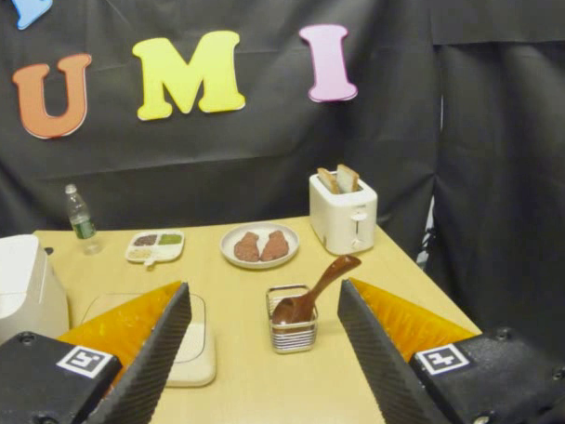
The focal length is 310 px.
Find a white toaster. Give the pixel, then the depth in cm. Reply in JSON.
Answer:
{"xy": [345, 212], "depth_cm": 64.1}

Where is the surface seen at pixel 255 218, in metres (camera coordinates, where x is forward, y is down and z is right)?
(1.014, 0.025, -0.092)

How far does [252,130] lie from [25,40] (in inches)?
34.74

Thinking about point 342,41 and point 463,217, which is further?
point 463,217

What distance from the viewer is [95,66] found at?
0.693m

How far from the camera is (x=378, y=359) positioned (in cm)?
9.4

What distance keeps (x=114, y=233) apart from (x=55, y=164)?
13.65 inches

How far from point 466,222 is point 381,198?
345 mm

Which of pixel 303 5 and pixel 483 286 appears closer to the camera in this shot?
pixel 303 5

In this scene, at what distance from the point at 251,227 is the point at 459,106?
32.58 inches

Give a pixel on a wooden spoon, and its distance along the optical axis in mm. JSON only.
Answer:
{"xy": [315, 291], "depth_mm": 437}

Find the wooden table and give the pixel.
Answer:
[263,399]

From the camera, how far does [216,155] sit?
2.971 ft

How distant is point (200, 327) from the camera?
1.544 ft

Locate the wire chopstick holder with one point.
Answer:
(292, 332)

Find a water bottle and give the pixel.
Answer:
[80,212]

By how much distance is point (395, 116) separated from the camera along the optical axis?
94.0cm

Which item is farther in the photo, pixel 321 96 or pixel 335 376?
pixel 321 96

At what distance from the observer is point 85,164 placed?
0.813m

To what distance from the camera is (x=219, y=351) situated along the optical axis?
1.459 ft

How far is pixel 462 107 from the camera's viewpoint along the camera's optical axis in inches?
32.48

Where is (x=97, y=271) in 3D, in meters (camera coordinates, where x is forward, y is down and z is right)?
(0.638, 0.191, -0.459)

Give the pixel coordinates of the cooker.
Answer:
[4, 291]
